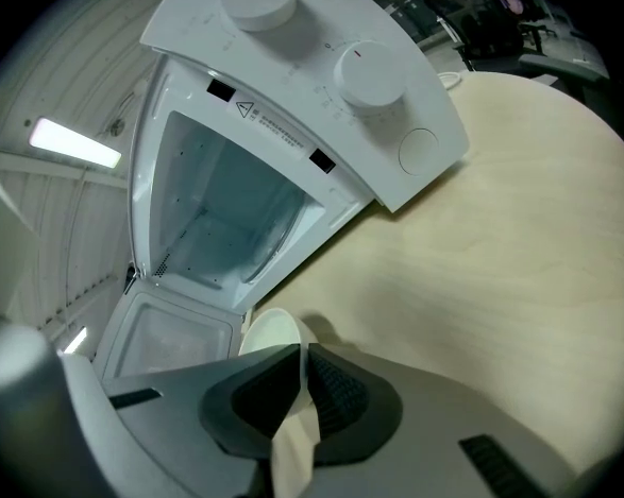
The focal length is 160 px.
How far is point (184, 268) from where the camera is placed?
0.281m

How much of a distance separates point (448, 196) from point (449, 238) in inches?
1.70

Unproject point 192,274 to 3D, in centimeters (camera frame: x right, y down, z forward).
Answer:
(-25.1, 5.0, 28.8)

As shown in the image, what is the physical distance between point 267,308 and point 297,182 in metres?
0.242

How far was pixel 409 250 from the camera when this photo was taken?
0.131m

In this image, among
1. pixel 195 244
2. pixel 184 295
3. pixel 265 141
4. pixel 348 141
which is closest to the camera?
pixel 348 141

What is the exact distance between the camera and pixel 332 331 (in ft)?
0.505

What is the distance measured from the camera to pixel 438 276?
4.05 inches

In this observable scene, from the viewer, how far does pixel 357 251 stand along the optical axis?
18.0 cm

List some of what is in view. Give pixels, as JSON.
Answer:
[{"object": "bowl", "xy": [269, 331]}]

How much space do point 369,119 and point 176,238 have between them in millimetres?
403

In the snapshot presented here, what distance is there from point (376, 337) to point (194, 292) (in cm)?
32.6

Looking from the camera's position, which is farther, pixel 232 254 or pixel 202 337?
pixel 232 254

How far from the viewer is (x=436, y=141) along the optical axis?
0.307 feet

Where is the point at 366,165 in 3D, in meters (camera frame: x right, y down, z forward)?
(0.040, -0.063, 0.112)

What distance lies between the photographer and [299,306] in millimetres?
217

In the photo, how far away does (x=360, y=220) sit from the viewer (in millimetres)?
197

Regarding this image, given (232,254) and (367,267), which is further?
(232,254)
